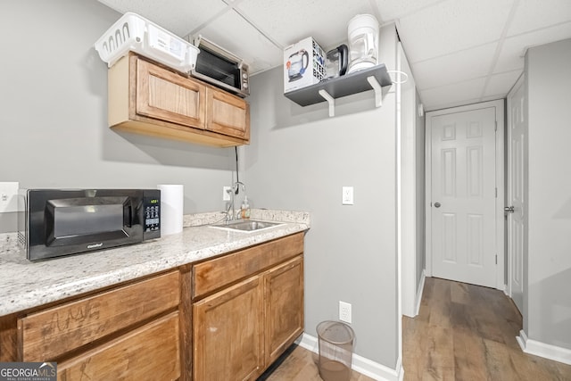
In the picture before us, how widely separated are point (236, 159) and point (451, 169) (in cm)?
275

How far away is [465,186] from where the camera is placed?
3.07 m

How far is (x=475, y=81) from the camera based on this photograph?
2.38 metres

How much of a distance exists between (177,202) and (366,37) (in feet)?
4.95

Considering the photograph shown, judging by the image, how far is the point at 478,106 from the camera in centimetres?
296

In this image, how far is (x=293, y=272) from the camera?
173 centimetres

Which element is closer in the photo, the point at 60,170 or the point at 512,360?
the point at 60,170

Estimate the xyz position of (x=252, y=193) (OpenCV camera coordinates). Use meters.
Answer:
(-0.31, 0.02, 2.23)

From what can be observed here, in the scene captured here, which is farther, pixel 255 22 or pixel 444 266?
pixel 444 266

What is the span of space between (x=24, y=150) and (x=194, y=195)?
0.94 m

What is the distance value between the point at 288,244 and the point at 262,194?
631mm

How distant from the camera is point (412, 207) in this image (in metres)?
2.29

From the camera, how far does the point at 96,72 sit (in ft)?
4.54

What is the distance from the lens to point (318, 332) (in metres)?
1.68

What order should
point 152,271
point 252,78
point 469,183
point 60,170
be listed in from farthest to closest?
1. point 469,183
2. point 252,78
3. point 60,170
4. point 152,271

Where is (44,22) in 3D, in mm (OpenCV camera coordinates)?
(-1214, -844, 1215)

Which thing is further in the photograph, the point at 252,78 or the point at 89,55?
the point at 252,78

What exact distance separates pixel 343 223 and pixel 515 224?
2179 millimetres

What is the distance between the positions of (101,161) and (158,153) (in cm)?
34

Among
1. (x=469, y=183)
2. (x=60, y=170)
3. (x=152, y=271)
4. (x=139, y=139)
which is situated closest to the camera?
(x=152, y=271)

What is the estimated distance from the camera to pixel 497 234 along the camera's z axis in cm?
289

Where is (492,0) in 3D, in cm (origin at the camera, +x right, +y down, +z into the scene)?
(116, -107, 135)

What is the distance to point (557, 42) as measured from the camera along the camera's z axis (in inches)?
67.9
